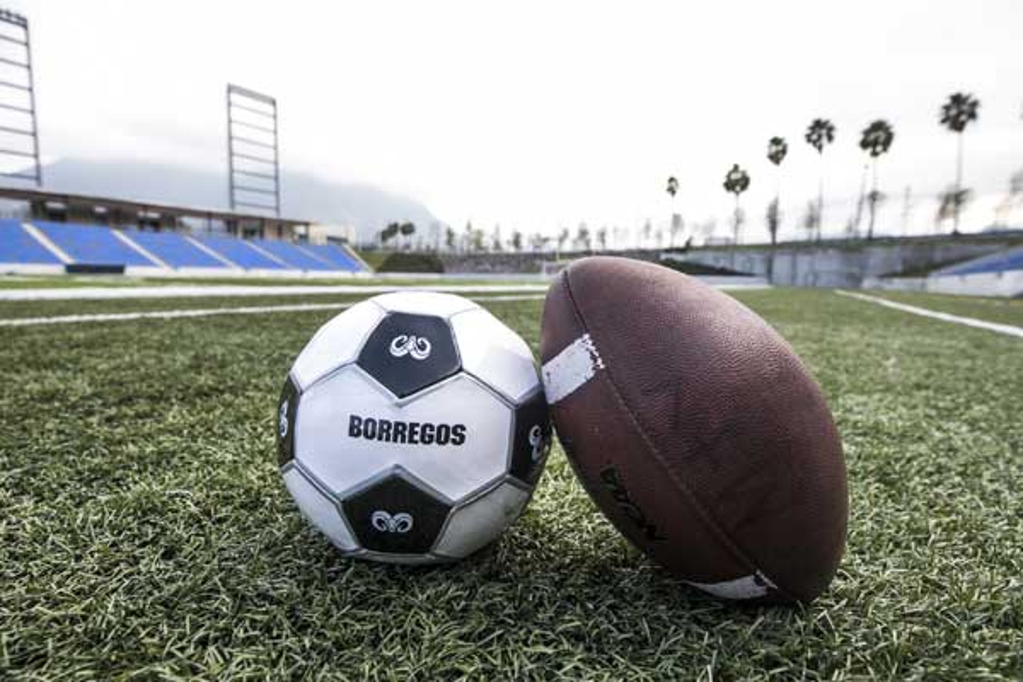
To fit around the soccer ball, the fingers should spread 21.0 cm.
To fit around the american football near [694, 428], the fingers should spread 17.3 cm.
From where the picture was taken, the american football near [694, 428] is about 48.7 cm away.
Along its longest axis, the american football near [694, 428] measures 28.8 cm.
